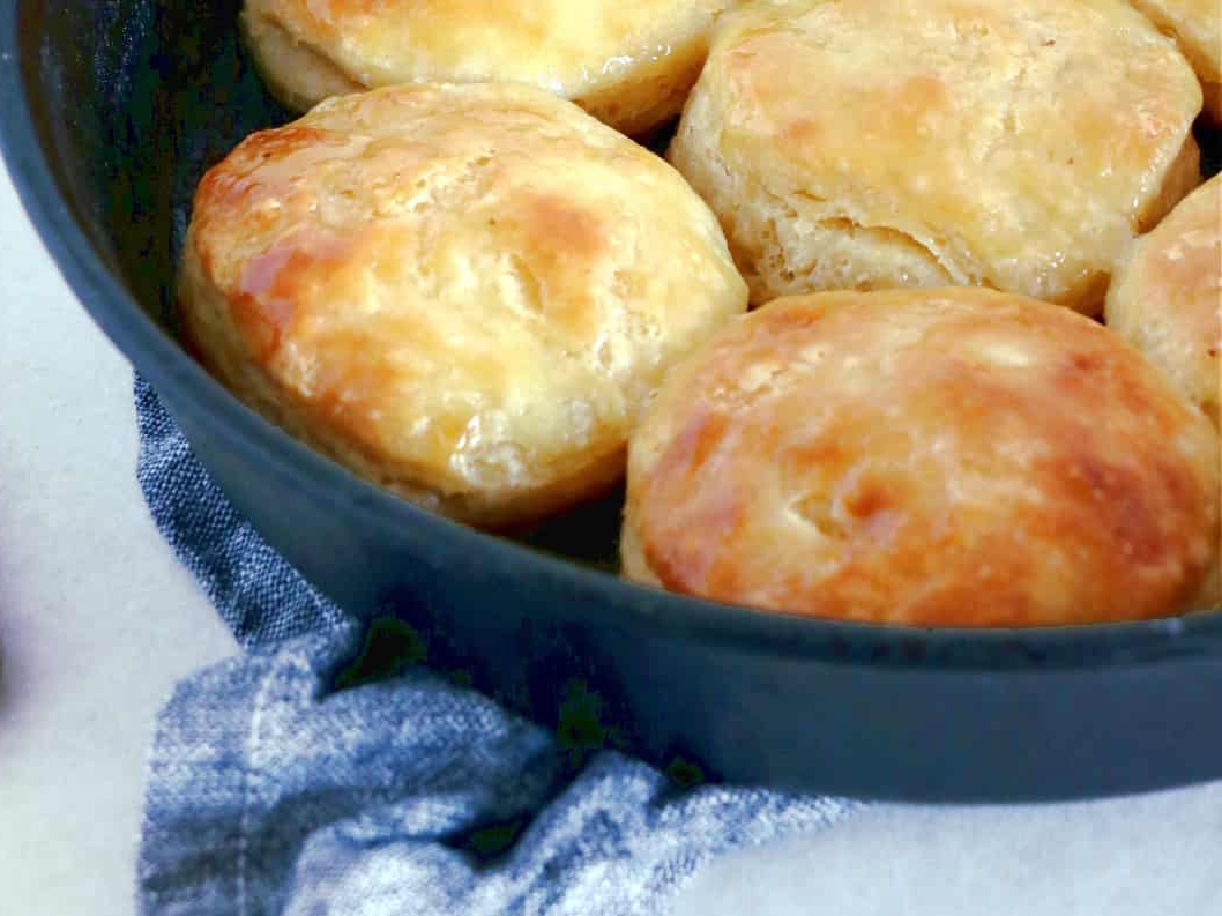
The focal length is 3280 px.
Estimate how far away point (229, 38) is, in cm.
50.2
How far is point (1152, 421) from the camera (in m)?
0.397
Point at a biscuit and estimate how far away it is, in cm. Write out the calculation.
Position in the image: (454, 292)
Edges: (184, 259), (736, 313)
Apparent span = sqrt((736 - 184)^2 + (313 - 259)^2) = 555 px
Actual span ≈ 7.2 cm
Distance from the camera = focal length * actual span / apparent span = 3280 * 7.2 / 555 = 42.6 cm
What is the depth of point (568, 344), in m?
0.422
